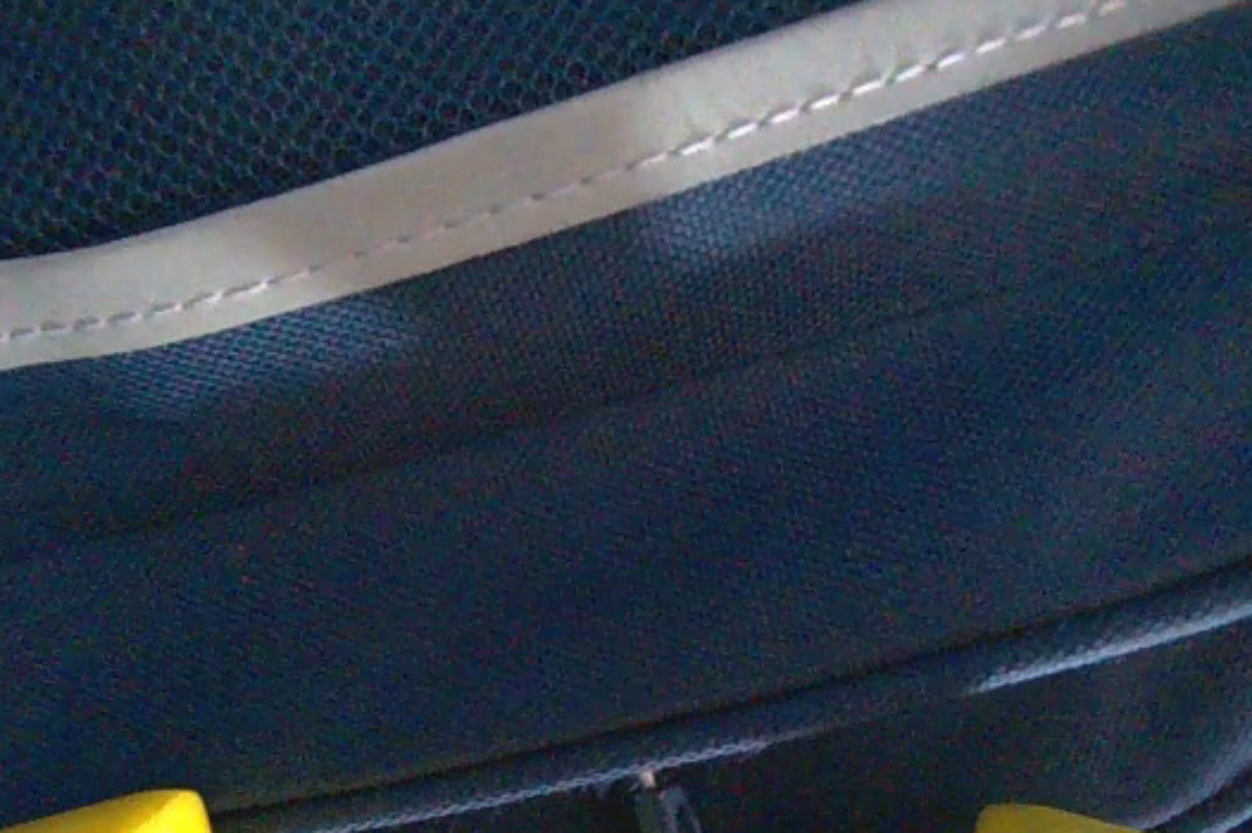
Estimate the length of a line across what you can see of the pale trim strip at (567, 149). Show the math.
True size ≈ 1.0 cm
Edge pixels: (555, 106), (589, 220)
Apparent size = √((589 - 555)² + (220 - 106)²) = 119 px
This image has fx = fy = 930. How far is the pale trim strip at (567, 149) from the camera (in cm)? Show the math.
Depth = focal length × true size / apparent size = 930 × 1.0 / 119 = 7.8 cm
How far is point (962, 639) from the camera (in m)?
0.104
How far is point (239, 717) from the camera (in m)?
0.110
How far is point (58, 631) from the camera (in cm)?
10.7
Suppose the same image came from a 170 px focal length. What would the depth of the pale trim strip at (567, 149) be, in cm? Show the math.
Depth = focal length × true size / apparent size = 170 × 1.0 / 119 = 1.4 cm
